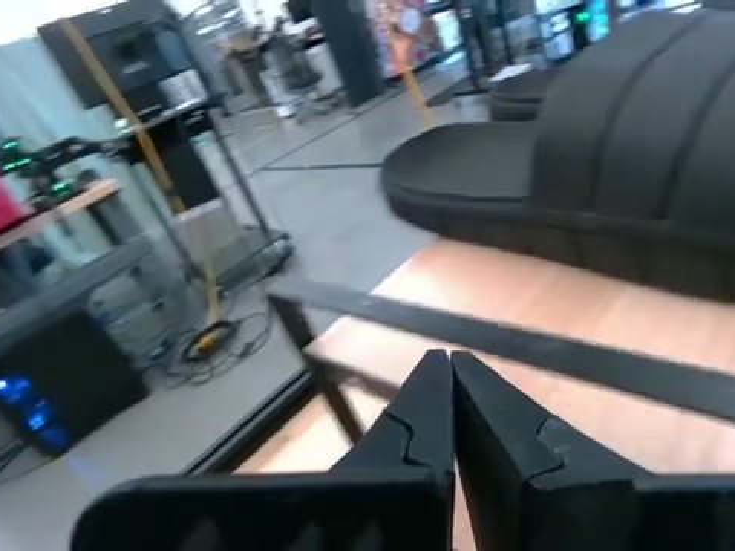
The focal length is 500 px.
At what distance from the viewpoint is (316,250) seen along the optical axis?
304.6 centimetres

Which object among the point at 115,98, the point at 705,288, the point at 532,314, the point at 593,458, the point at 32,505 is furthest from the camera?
the point at 115,98

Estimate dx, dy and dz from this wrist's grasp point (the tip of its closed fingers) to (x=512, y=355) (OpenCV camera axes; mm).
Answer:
(19, 0, 17)

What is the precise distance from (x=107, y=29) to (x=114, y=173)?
71.4 centimetres

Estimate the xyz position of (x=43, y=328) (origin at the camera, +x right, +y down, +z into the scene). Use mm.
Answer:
(-1369, 226, 2193)

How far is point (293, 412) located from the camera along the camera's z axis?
41.9 cm

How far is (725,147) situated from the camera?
14.1cm

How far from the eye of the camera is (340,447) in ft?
1.207

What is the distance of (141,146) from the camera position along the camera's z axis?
2.528 m

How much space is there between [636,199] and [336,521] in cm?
16.4

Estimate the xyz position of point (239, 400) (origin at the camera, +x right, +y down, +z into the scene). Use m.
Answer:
(-0.513, 0.508, 2.045)

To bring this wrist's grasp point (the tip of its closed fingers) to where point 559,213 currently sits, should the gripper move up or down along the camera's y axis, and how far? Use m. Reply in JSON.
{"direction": "up", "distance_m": 0.045}

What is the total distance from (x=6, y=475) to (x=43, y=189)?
128.3 cm

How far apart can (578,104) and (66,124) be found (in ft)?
10.371

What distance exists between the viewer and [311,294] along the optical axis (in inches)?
7.71

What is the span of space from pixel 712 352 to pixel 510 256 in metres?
0.100

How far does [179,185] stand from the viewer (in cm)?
274.8

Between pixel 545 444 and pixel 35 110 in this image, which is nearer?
pixel 545 444

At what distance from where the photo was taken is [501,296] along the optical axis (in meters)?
0.210

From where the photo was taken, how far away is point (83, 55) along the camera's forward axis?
7.481 ft

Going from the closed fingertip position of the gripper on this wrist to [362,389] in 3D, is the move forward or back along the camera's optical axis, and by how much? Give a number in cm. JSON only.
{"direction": "forward", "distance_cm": 9.3}

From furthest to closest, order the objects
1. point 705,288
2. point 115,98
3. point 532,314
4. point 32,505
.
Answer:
point 115,98
point 32,505
point 532,314
point 705,288

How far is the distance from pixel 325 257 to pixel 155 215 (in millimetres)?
957

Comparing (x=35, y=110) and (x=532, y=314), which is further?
(x=35, y=110)

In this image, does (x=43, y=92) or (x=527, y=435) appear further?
(x=43, y=92)

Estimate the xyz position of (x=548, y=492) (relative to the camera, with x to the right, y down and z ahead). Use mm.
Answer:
(19, 23, 51)

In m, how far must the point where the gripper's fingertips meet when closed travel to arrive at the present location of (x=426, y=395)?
0.029
